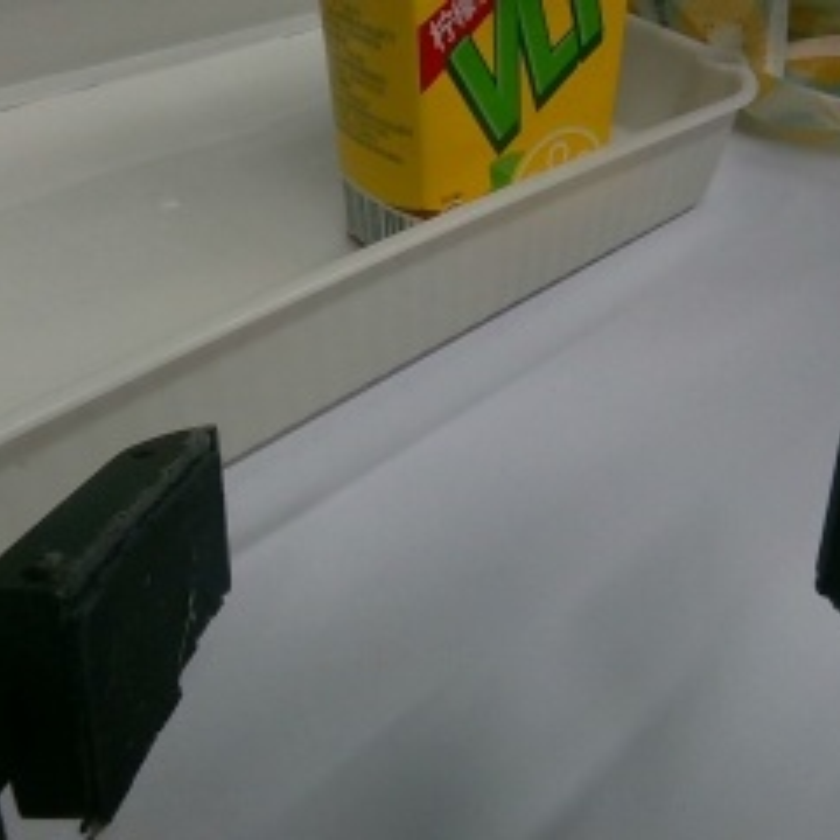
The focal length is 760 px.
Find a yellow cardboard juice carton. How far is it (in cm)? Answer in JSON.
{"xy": [470, 78], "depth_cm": 17.7}
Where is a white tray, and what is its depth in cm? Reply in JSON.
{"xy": [40, 281], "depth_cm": 20.8}
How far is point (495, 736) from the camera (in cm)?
13.4
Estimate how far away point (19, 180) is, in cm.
24.0
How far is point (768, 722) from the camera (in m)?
0.14
